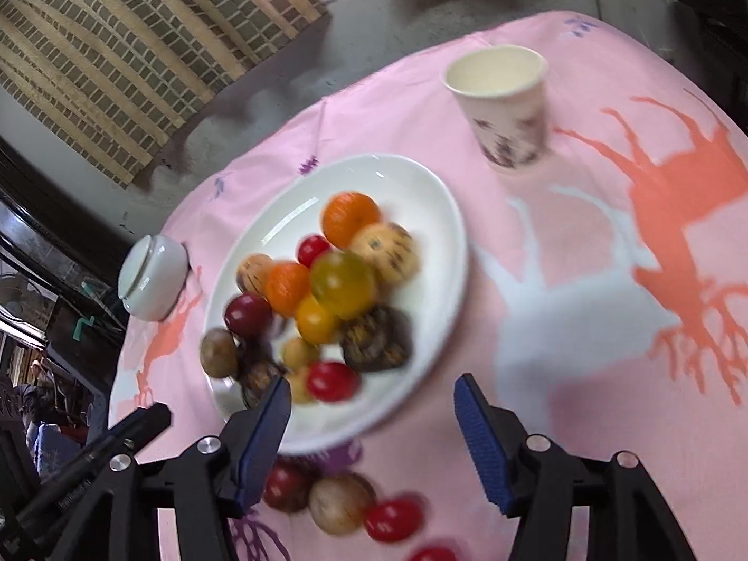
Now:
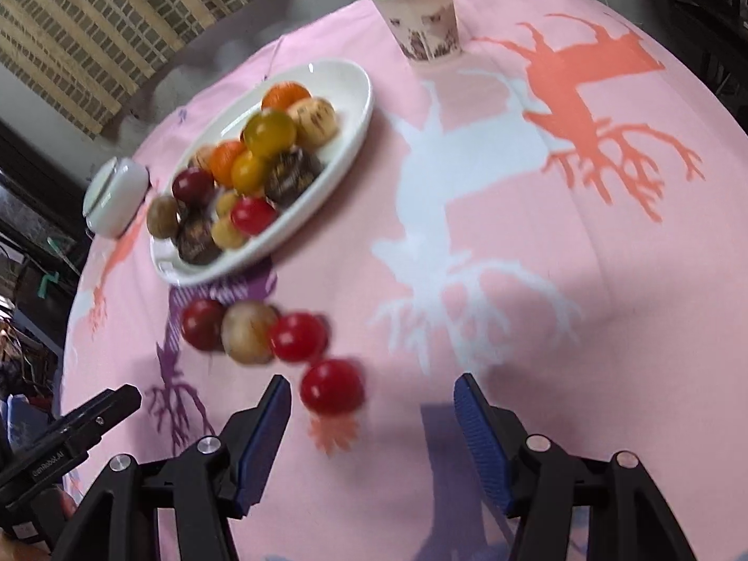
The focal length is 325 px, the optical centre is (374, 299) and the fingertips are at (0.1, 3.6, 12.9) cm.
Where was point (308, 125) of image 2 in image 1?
[385, 268]
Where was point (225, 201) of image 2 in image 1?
[292, 349]
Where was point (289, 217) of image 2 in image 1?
[382, 411]
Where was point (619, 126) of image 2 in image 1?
[722, 288]
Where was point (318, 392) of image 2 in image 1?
out of view
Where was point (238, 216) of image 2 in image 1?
[314, 385]
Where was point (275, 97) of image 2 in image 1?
[338, 214]
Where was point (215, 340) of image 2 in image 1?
[300, 506]
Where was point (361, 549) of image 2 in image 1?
out of view
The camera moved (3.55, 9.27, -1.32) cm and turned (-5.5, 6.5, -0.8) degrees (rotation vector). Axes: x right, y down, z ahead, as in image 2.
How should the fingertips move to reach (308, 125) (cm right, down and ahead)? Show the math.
Same point in image 1: (385, 268)
Lens distortion: too large to triangulate
Depth ≈ 21.9 cm
Right of the camera ≈ -5.0 cm
Down from the camera ≈ -13.2 cm
From the fingertips = (right, down, depth) − fingertips = (-5.0, -13.2, 21.9) − (0.1, 3.6, 12.9) = (-5.1, -16.8, 9.0) cm
Between the fingers? no
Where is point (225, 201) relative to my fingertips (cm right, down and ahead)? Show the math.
Same point in image 1: (292, 349)
Lens distortion: too large to triangulate
Depth ≈ 23.3 cm
Right of the camera ≈ -12.0 cm
Down from the camera ≈ -7.8 cm
From the fingertips = (right, down, depth) − fingertips = (-12.0, -7.8, 23.3) − (0.1, 3.6, 12.9) = (-12.1, -11.4, 10.4) cm
Between the fingers? no
